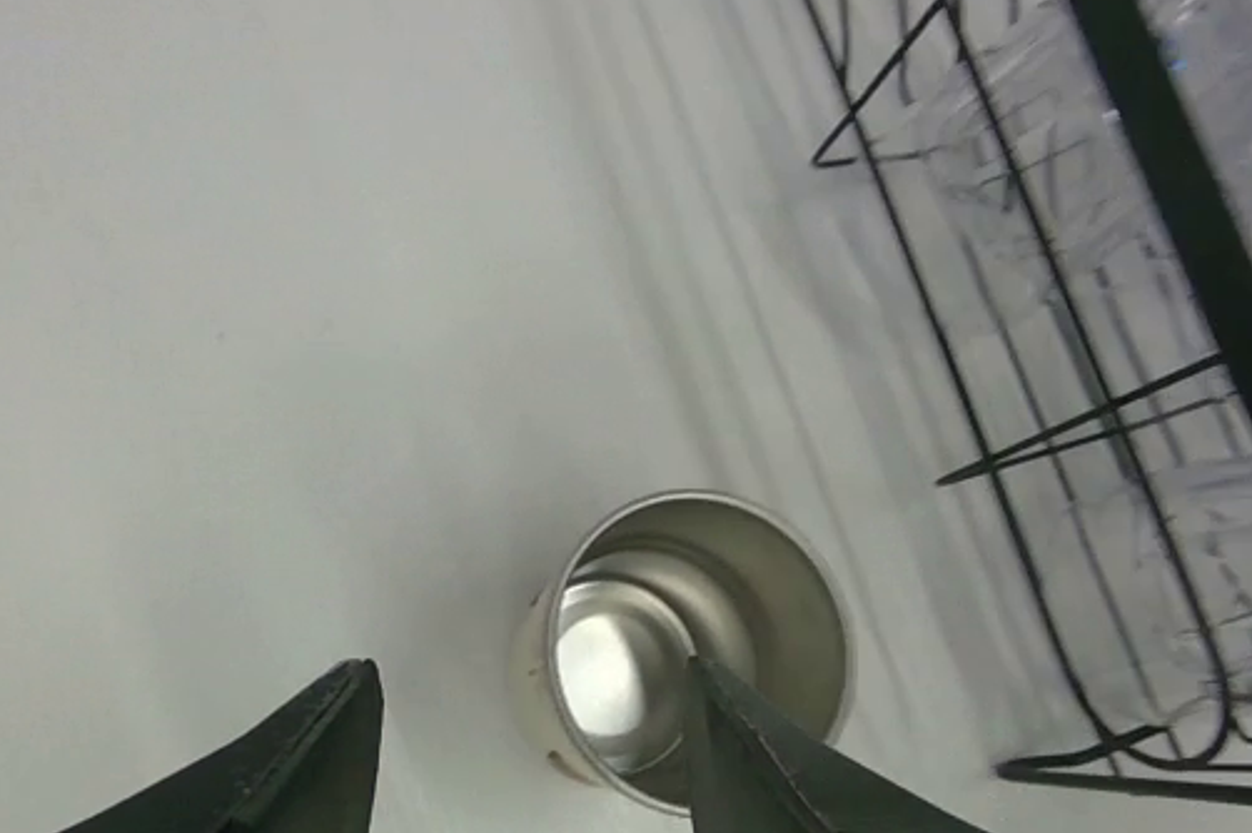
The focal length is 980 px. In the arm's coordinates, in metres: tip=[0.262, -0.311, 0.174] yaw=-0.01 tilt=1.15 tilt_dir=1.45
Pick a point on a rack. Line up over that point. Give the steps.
Rack: at (1138, 352)
Where the gripper would land: (415, 755)
Offset right in the image ≈ 0.269 m
Offset up in the image ≈ 0.152 m
Image right, in the arm's axes = (cos(yaw), sin(yaw)) = (cos(-0.01), sin(-0.01)) = (1.000, -0.010)
Image up, in the arm's axes = (-sin(yaw), cos(yaw)) = (0.010, 1.000)
Move = offset right × image right + offset up × image up = 0.269 × (1.000, -0.010) + 0.152 × (0.010, 1.000) = (0.271, 0.149) m
New position = tip + move = (0.262, -0.311) + (0.271, 0.149) = (0.533, -0.162) m
Length of the move = √(0.271² + 0.149²) = 0.309 m
Lined up before moving (within 0.02 m)? 0.309 ≥ 0.02, so no
